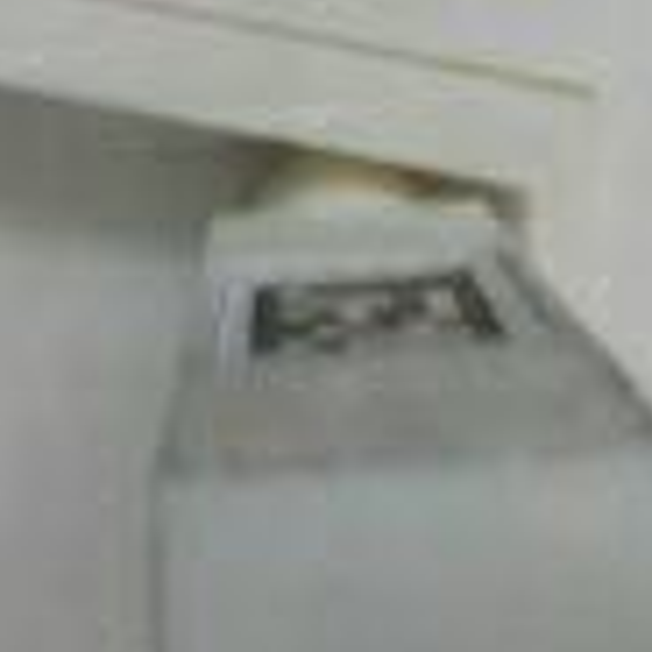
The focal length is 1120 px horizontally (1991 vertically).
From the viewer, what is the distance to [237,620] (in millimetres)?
65

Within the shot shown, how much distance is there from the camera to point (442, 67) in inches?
4.95

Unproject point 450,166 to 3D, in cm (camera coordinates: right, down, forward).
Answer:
(1.4, -1.0, 12.8)

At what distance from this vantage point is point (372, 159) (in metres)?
0.128

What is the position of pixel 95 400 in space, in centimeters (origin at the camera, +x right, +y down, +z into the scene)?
(-3.2, 0.6, 15.7)

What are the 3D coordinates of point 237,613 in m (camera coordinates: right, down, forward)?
(-0.005, 0.009, 0.065)

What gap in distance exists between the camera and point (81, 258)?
154mm

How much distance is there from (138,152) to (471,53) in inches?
1.96

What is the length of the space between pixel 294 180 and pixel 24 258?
0.043m

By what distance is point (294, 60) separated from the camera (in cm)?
12.5

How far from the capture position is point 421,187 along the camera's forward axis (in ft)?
0.429

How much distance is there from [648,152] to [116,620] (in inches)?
3.24

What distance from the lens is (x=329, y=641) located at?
65 millimetres

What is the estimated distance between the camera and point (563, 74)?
12.6 centimetres

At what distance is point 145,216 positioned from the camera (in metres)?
0.153
